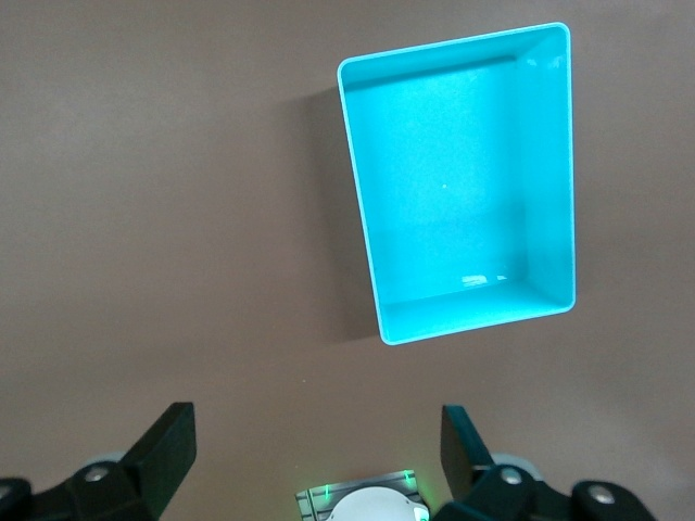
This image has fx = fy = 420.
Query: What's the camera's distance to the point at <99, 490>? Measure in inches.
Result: about 3.9 in
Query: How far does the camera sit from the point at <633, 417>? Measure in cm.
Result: about 66.4 cm
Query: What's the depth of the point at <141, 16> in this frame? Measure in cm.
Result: about 48.5 cm
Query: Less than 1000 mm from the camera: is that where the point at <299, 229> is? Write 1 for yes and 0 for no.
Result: 1
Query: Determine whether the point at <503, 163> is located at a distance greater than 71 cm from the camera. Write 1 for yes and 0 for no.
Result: 0
